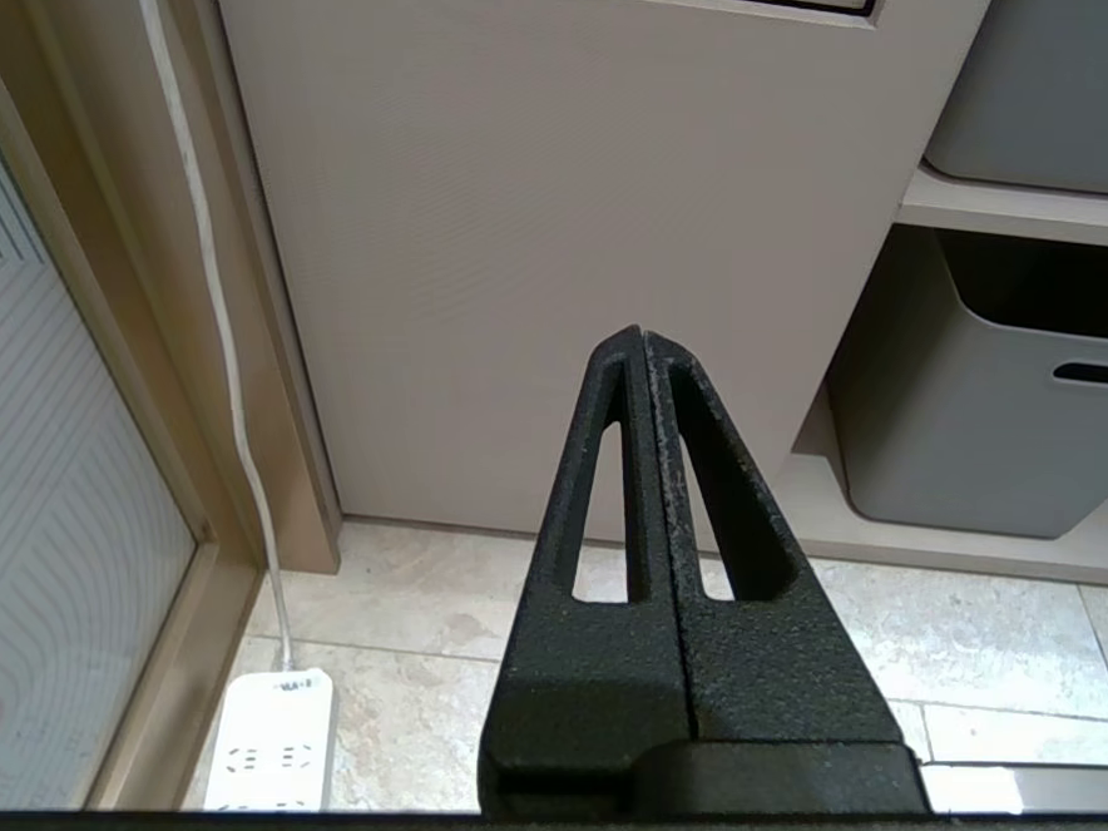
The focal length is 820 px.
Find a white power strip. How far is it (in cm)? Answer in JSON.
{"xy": [273, 738], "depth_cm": 69.3}
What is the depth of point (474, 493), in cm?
82.9
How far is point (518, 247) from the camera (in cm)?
57.5
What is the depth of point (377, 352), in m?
0.679
